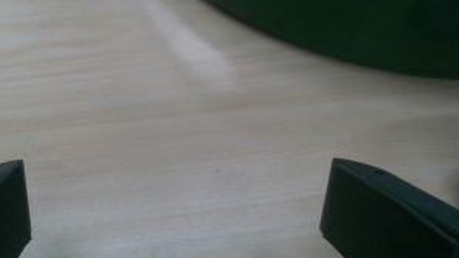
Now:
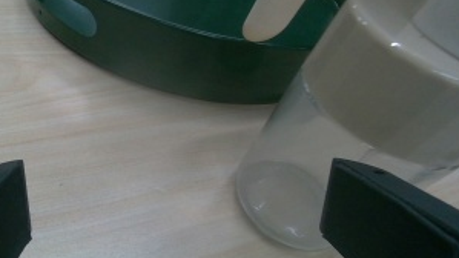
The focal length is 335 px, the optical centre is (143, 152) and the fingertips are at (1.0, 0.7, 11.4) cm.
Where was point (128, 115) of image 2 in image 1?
[291, 88]
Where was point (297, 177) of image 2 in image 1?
out of view
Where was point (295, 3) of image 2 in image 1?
out of view
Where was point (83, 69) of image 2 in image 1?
[228, 28]
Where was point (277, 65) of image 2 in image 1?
out of view
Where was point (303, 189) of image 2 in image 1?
out of view
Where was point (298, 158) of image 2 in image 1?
out of view
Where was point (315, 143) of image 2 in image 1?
out of view
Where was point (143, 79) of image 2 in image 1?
[309, 41]
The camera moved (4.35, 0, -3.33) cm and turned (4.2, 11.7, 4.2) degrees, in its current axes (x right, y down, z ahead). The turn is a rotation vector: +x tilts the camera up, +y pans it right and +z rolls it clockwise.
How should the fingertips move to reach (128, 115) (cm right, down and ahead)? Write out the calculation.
Same point in image 1: (291, 88)
Lens distortion: small
Corrected for the turn = (291, 88) rotated by (-4.2, -11.7, -4.2) degrees = (210, 109)
Parallax in x = 210 − 128 = 82 px
Pixels from centre = 210 − 143 = 67 px
Depth = (focal length × move right − pixels from centre × move ahead) / parallax = (335 × 4.35 − 67 × (-3.33)) / 82 = (1457.25 − (-223.11)) / 82 = 1680.36 / 82 = 20.5 cm
Right of the camera = (x − centre x) × depth / focal length = (128 − 143) × 20.5 / 335 = -0.9 cm
Down from the camera = (y − centre y) × depth / focal length = (115 − 152) × 20.5 / 335 = -2.3 cm
From the fingertips = (right, down, depth) − fingertips = (-0.9, -2.3, 20.5) − (1.0, 0.7, 11.4) = (-1.9, -3.0, 9.1) cm
Between the fingers? no
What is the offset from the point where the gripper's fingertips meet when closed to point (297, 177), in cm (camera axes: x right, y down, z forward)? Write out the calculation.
Same point in image 1: out of view, so can't triangulate
Depth ≈ 13.2 cm
Right of the camera = (x − centre x) × depth / focal length = (297 − 143) × 13.2 / 335 = 6.1 cm
Down from the camera = (y − centre y) × depth / focal length = (177 − 152) × 13.2 / 335 = 1.0 cm
From the fingertips = (right, down, depth) − fingertips = (6.1, 1.0, 13.2) − (1.0, 0.7, 11.4) = (5.1, 0.3, 1.8) cm
Between the fingers? no
